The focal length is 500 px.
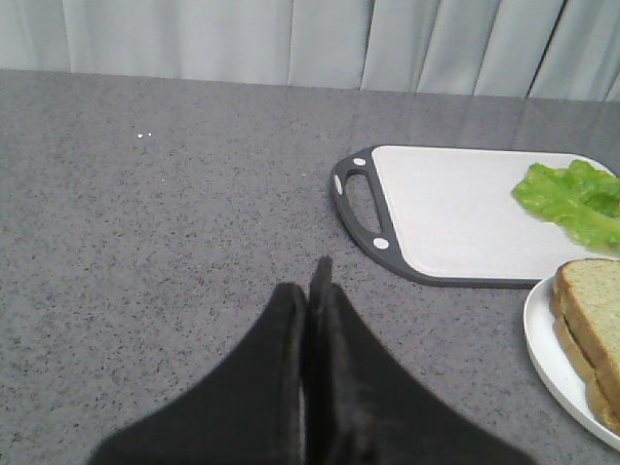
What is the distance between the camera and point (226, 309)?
0.412 meters

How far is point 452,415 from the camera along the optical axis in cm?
7.0

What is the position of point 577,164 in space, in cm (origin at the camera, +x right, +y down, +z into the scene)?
(31.3, -7.9, 58.7)

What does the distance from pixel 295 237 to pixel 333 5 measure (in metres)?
0.389

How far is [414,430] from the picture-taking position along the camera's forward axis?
2.51 inches

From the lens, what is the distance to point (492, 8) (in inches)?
28.97

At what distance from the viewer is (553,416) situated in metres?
0.360

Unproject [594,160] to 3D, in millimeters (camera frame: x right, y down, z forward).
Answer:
(376, -95, 663)

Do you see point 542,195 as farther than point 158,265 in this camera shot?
Yes

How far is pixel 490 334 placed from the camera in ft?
1.359

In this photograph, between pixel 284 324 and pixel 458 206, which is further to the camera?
pixel 458 206

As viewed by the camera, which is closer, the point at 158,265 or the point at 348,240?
the point at 158,265

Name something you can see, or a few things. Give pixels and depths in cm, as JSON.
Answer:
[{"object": "bread", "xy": [611, 325], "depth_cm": 37.7}, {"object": "lettuce", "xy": [580, 199], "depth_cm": 53.9}]

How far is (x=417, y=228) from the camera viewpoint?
0.507 meters

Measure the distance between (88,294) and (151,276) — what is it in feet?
0.162

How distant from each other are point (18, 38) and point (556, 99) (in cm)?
82.8

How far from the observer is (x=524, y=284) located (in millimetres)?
456

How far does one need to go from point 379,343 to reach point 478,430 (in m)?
0.028
